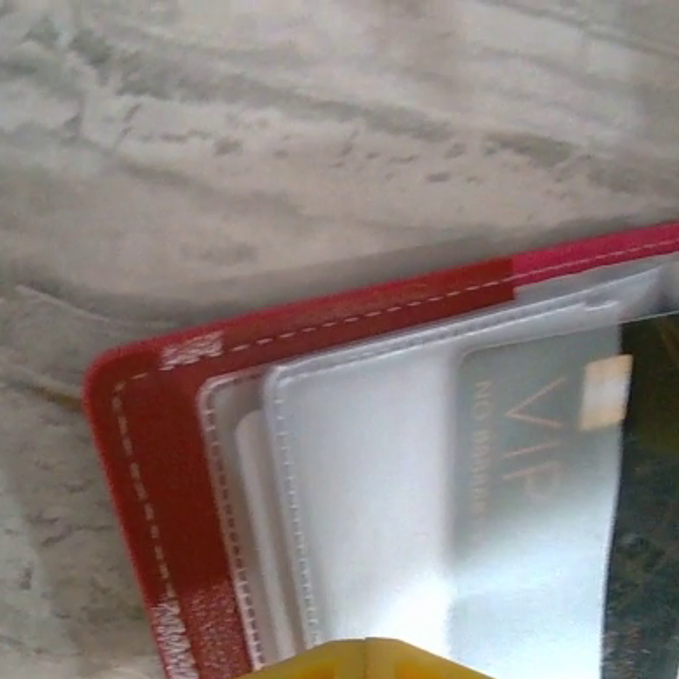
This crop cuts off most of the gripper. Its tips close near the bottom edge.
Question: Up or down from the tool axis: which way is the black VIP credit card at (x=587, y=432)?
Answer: It's up in the gripper's frame.

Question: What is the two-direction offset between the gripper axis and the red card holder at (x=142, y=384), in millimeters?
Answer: Shift 27 millimeters left and 40 millimeters up.

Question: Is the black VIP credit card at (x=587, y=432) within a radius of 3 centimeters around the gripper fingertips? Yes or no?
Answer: No.

